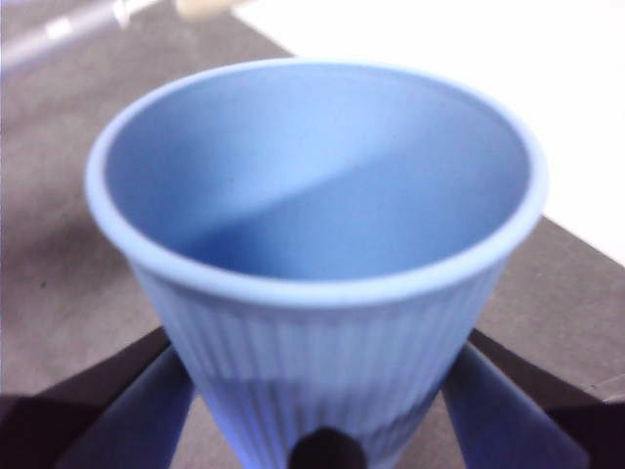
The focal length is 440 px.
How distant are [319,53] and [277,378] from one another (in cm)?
85.4

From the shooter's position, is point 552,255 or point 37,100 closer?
point 37,100

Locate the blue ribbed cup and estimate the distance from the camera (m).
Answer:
(312, 254), 0.130 m

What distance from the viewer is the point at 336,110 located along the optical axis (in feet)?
0.357

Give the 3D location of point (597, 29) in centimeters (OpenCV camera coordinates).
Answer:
(36.0, -26.5, 57.3)

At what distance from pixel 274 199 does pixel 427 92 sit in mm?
47

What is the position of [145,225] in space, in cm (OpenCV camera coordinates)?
(-3.4, -0.2, 8.7)

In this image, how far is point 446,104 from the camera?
0.314 ft

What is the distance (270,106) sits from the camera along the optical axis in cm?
10.7

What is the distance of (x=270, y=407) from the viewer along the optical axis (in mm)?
76

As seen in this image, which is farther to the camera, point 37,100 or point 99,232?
point 37,100

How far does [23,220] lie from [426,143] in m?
0.493

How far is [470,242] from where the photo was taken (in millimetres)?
94

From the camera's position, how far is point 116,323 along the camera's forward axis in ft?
1.385

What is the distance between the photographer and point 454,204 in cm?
9.8

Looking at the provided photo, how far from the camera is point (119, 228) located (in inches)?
2.40

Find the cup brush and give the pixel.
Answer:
[200, 9]

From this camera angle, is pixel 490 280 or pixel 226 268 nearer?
pixel 490 280

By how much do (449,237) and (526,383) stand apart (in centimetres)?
3.5
